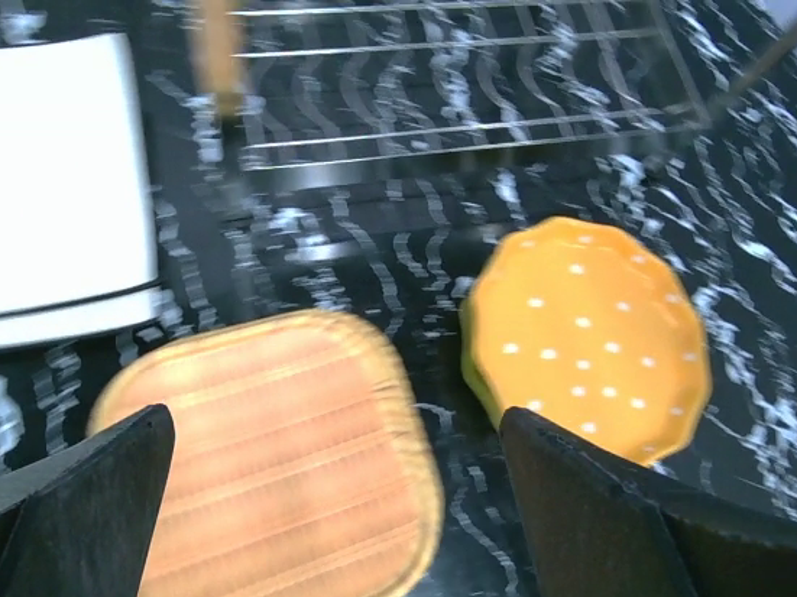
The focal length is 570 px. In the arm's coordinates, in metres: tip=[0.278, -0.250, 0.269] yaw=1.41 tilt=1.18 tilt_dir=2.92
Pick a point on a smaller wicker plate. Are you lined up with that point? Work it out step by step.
Smaller wicker plate: pixel (300, 519)
Spot straight below the gripper: (290, 489)
Error right in the image ≈ 0.007 m
Error up in the image ≈ -0.019 m
Image right, in the arm's axes = (cos(yaw), sin(yaw)) = (cos(1.41), sin(1.41)) = (0.160, 0.987)
Image up, in the arm's axes = (-sin(yaw), cos(yaw)) = (-0.987, 0.160)
Move = error right × image right + error up × image up = 0.007 × (0.160, 0.987) + (-0.019) × (-0.987, 0.160) = (0.020, 0.004) m
Goal = tip + move = (0.278, -0.250) + (0.020, 0.004) = (0.298, -0.246) m
Length of the move = √(0.020² + 0.004²) = 0.02040 m
Lined up (within 0.02 m)? 0.02040 ≥ 0.02, so no
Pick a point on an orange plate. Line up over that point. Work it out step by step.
Orange plate: pixel (583, 328)
Spot straight below the gripper: (290, 489)
Error right in the image ≈ 0.219 m
Error up in the image ≈ 0.124 m
Image right, in the arm's axes = (cos(yaw), sin(yaw)) = (cos(1.41), sin(1.41)) = (0.160, 0.987)
Image up, in the arm's axes = (-sin(yaw), cos(yaw)) = (-0.987, 0.160)
Move = error right × image right + error up × image up = 0.219 × (0.160, 0.987) + 0.124 × (-0.987, 0.160) = (-0.087, 0.236) m
Goal = tip + move = (0.278, -0.250) + (-0.087, 0.236) = (0.191, -0.014) m
Length of the move = √((-0.087)² + 0.236²) = 0.252 m
Lined up to begin with (within 0.02 m)? 0.252 ≥ 0.02, so no
